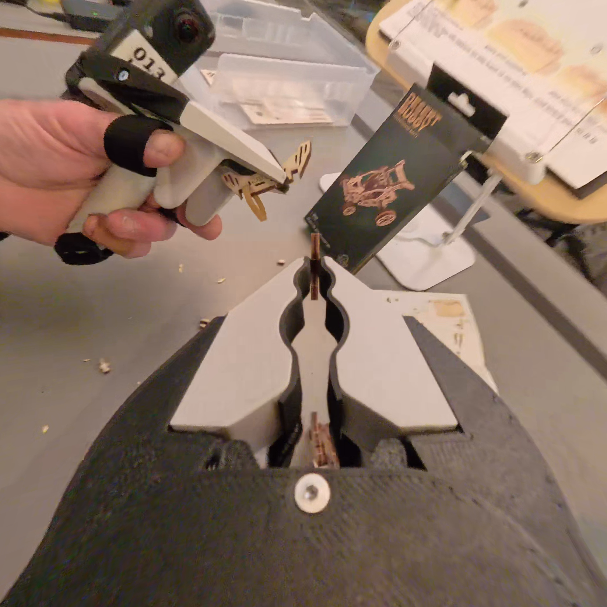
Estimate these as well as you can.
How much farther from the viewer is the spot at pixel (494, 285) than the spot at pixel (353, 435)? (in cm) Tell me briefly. 34.1 cm farther.
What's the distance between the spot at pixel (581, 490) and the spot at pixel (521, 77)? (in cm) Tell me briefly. ~39.7 cm
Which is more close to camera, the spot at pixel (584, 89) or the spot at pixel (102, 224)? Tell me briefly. Should be the spot at pixel (102, 224).
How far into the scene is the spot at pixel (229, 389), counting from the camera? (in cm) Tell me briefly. Close to 7.3 cm.
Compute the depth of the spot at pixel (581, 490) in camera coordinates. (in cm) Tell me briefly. About 28.4 cm.
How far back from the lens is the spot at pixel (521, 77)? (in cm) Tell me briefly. Roughly 25.7 cm.
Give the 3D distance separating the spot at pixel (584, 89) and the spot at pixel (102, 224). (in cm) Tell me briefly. ~39.7 cm
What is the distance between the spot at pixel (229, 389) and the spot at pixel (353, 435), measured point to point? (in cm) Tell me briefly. I'd say 3.2 cm.
